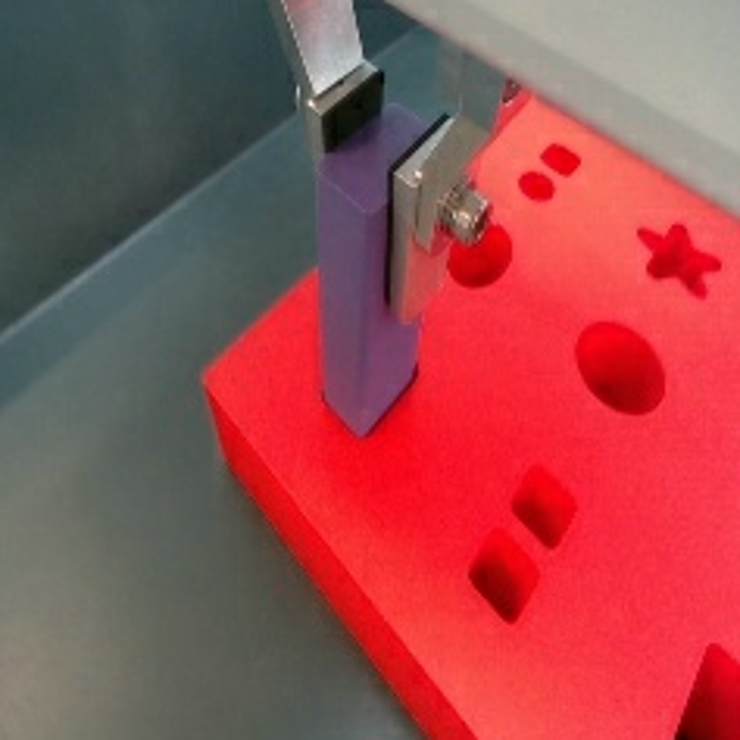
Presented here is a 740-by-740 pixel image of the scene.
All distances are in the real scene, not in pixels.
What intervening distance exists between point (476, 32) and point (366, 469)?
0.394ft

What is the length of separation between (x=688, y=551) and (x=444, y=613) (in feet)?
0.28

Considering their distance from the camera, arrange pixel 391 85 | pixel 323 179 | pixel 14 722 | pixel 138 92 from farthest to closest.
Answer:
pixel 391 85
pixel 138 92
pixel 14 722
pixel 323 179

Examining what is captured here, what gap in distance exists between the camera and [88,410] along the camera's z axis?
236 millimetres

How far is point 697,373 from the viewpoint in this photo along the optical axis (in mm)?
200

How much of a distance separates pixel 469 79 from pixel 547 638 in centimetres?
12.2

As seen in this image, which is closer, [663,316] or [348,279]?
[348,279]

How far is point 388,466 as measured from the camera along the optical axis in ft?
0.57

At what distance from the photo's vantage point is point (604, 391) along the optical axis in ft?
0.75

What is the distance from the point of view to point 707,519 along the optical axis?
0.560 feet

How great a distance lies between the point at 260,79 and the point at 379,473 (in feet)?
0.82

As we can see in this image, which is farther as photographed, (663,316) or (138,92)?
(138,92)

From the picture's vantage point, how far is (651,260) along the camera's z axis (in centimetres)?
23.7

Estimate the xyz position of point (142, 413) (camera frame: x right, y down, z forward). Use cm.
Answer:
(-11.3, 1.6, 23.6)

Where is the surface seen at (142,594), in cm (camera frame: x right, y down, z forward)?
(-9.4, 6.9, 19.7)

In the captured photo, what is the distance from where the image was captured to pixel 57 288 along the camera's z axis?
27.0cm

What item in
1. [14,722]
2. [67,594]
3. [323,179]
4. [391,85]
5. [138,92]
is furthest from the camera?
[391,85]

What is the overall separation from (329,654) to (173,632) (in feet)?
0.20

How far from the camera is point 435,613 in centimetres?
15.3

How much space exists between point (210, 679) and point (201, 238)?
0.19 meters

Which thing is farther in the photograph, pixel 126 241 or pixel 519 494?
pixel 126 241

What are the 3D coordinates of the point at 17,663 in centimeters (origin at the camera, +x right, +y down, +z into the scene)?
(-13.6, 8.5, 18.3)

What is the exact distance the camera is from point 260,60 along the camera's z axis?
1.068 feet
